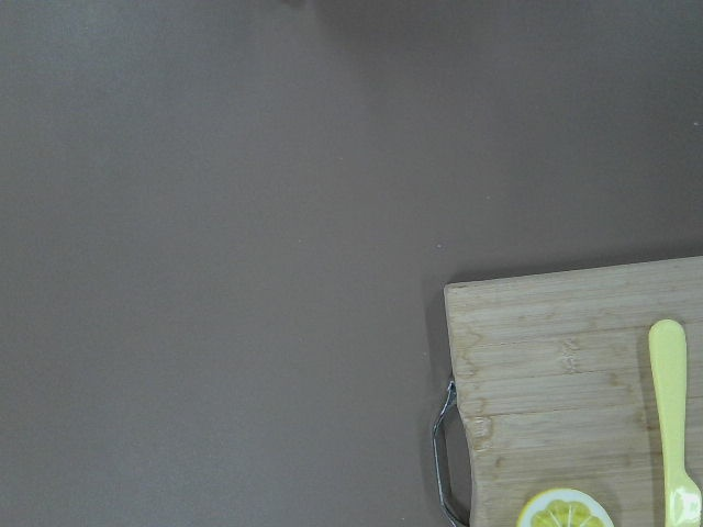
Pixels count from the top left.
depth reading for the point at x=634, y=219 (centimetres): 32.8
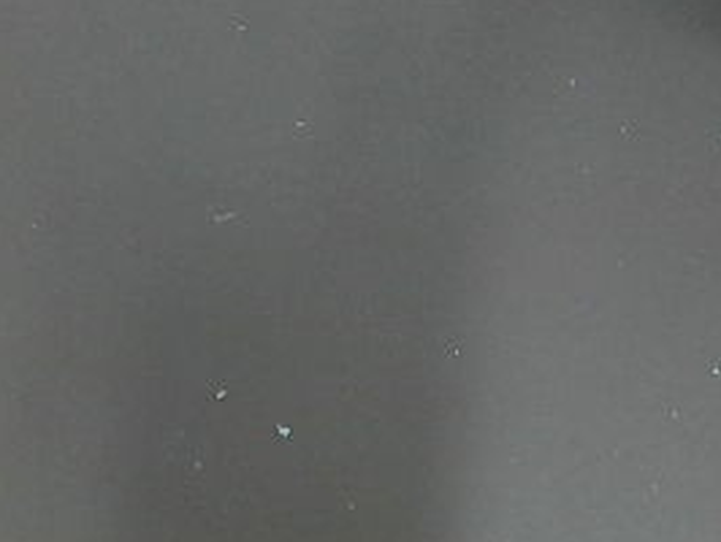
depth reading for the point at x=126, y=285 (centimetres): 35.6
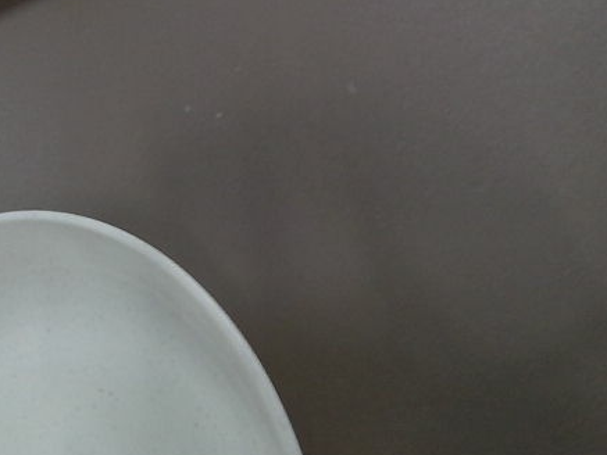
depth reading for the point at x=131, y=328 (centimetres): 20.5
